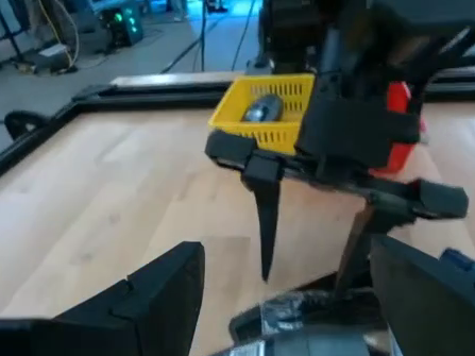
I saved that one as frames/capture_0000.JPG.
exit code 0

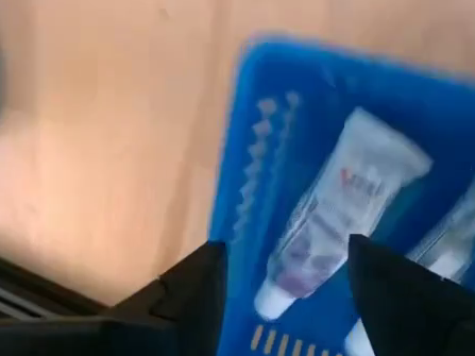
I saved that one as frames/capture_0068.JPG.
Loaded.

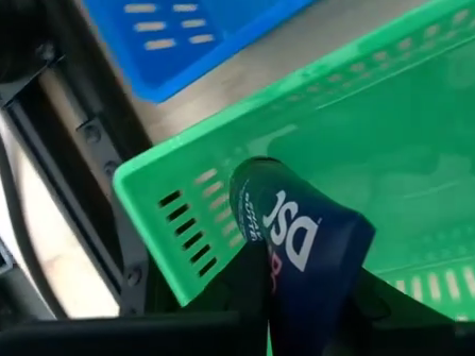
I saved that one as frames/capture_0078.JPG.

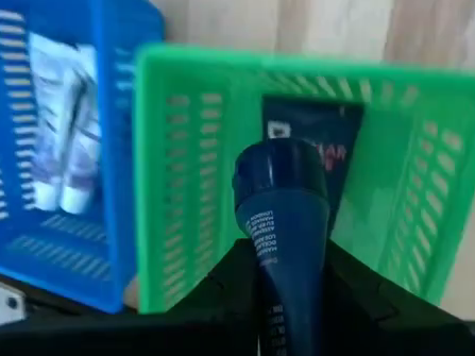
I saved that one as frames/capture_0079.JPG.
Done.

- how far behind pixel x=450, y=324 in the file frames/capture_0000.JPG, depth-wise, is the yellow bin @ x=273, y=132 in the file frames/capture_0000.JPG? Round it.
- 0.31m
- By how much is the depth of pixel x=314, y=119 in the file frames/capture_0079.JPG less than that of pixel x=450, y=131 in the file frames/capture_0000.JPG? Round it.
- 0.27m
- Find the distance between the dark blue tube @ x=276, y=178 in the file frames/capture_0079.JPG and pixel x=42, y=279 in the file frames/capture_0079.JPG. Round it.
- 0.16m
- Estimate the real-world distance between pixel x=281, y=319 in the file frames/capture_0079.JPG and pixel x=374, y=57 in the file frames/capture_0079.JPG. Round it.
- 0.13m
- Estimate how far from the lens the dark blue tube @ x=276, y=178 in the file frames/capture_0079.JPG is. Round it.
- 0.09m
